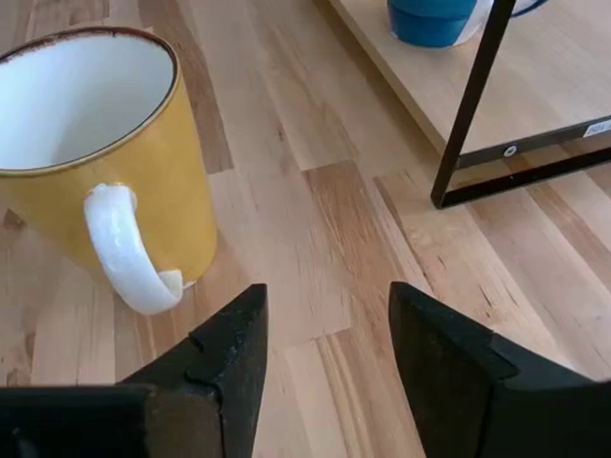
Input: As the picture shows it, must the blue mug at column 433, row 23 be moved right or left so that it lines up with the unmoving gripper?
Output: Left.
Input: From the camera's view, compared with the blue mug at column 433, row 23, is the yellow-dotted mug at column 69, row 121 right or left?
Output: Left.
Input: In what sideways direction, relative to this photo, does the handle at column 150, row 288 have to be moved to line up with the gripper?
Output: Right.
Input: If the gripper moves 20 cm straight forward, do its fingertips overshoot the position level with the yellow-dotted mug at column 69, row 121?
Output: Yep.
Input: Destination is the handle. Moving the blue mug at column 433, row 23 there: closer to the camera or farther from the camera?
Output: Closer.
